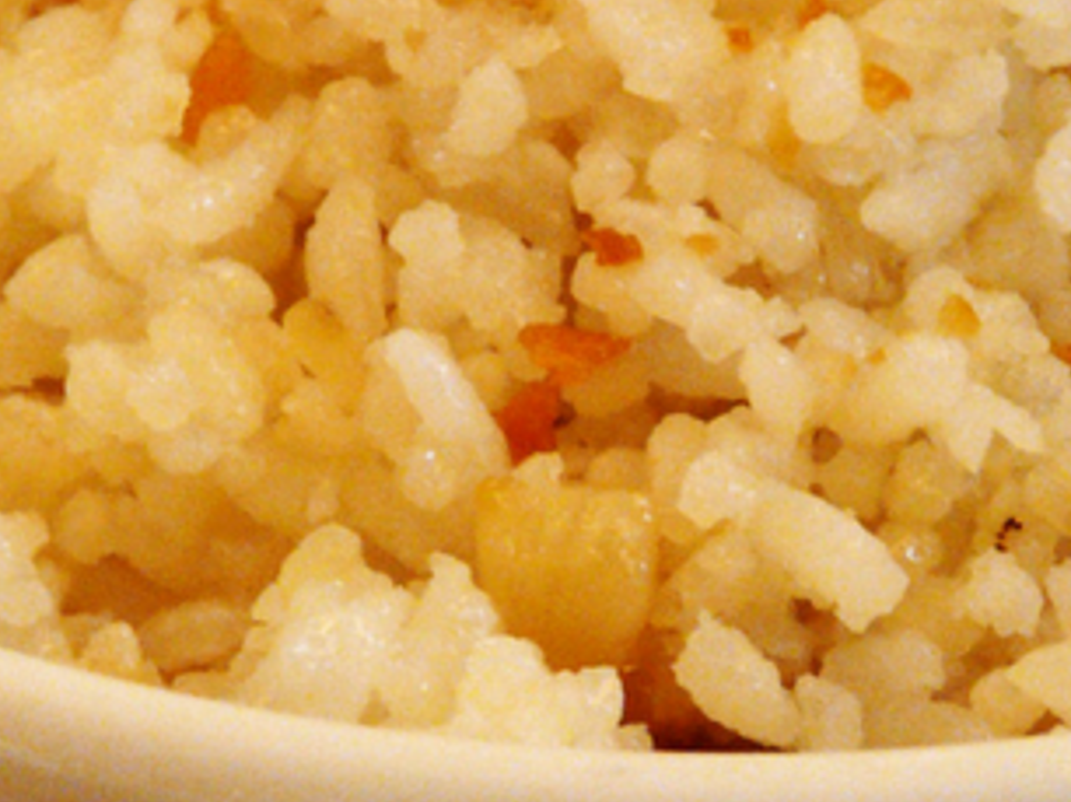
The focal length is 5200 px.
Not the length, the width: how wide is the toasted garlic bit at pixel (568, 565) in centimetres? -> roughly 0.9 centimetres
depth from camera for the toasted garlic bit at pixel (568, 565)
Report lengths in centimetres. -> It's about 24.0 centimetres away.
